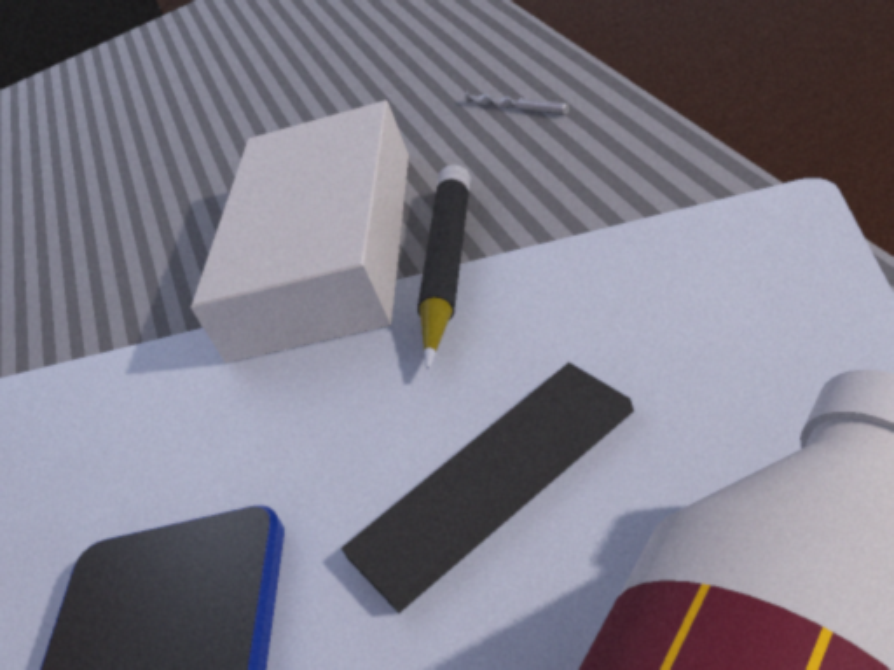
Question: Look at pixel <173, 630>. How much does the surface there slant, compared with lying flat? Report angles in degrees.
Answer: 0

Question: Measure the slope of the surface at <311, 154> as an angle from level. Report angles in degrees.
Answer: 0

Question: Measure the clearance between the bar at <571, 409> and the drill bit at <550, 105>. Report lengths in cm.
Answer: 16.1

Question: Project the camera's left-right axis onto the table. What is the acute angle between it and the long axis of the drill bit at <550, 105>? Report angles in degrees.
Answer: 40

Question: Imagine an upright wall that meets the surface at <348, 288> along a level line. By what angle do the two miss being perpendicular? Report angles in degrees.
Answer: 90

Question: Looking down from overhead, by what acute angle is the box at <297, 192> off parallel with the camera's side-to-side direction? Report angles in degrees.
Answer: 89

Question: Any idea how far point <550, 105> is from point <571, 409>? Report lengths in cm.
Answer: 18.7

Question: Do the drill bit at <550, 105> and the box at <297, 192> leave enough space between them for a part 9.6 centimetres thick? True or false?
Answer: False.

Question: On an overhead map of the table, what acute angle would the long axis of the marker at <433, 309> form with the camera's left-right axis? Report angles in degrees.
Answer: 85

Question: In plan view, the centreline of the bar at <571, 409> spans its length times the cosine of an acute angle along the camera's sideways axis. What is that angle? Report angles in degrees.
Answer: 38

